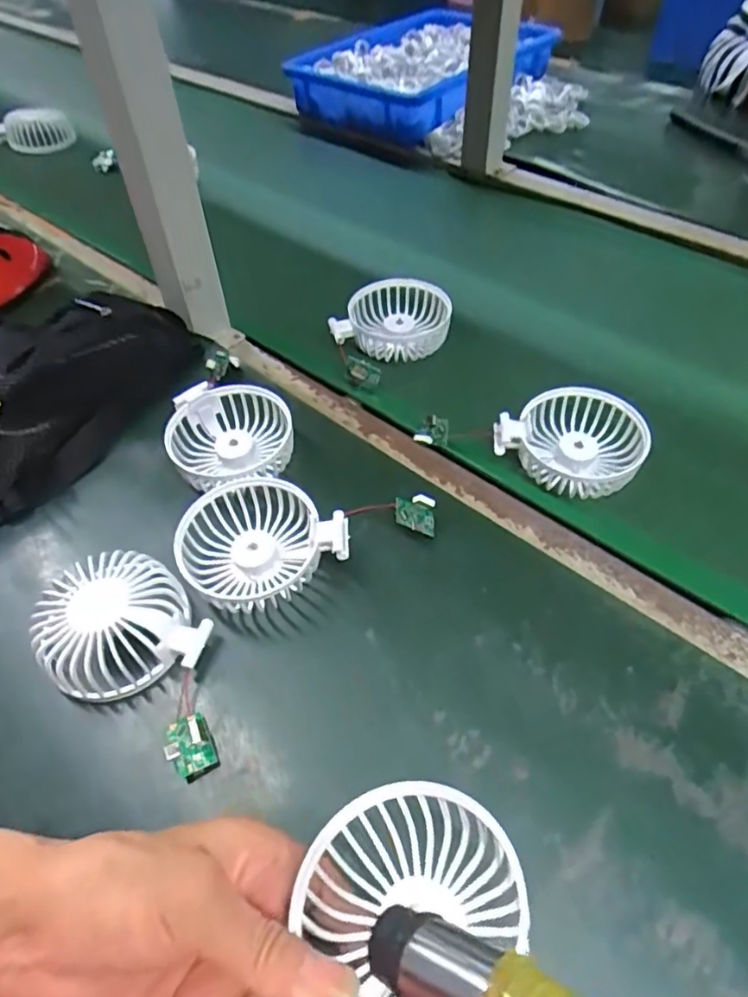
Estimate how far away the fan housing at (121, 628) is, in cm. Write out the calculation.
Endpoints: (29, 626), (212, 626)
True size ≈ 11.0 cm
Size in pixels = 212 - 29 = 183 px
Focal length ≈ 610 px
Distance from the camera = focal length * true size / size in pixels = 610 * 11.0 / 183 = 36.7 cm
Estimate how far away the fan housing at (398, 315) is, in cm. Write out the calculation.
Endpoints: (327, 320), (451, 320)
True size ≈ 11.2 cm
Size in pixels = 451 - 327 = 124 px
Distance from the camera = focal length * true size / size in pixels = 610 * 11.2 / 124 = 55.1 cm
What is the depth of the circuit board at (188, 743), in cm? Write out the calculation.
Endpoints: (176, 718), (202, 776)
True size ≈ 3.4 cm
Size in pixels = sqrt((202 - 176)^2 + (776 - 718)^2) = 64 px
Distance from the camera = focal length * true size / size in pixels = 610 * 3.4 / 64 = 32.4 cm
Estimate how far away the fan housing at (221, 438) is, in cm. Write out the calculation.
Endpoints: (163, 438), (294, 438)
True size ≈ 9.8 cm
Size in pixels = 294 - 163 = 131 px
Distance from the camera = focal length * true size / size in pixels = 610 * 9.8 / 131 = 45.6 cm
